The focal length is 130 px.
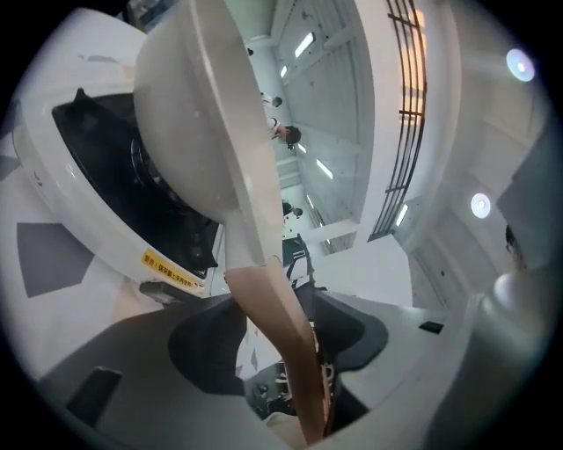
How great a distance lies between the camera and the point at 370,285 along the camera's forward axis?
266.3cm

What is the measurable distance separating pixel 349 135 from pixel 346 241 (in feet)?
8.94

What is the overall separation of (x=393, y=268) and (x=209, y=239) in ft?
13.28

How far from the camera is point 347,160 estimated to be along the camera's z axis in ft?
8.85

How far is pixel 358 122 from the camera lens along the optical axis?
6.121ft

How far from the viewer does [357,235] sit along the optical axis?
9.833 ft

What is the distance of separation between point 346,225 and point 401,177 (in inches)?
63.79

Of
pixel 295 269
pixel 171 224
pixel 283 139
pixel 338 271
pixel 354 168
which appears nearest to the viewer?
pixel 171 224

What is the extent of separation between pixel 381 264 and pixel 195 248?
3961mm

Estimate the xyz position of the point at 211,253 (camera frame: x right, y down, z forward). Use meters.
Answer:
(-0.082, 0.034, 0.142)

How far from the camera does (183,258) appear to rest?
12.5cm

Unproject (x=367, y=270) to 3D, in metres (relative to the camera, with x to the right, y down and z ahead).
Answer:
(2.158, 1.157, 2.917)

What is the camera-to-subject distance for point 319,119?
9.897 feet

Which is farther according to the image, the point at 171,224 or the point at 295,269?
the point at 295,269

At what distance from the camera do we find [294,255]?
6.827 ft

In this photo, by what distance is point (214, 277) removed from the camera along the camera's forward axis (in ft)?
0.54

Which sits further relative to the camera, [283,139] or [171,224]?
[283,139]
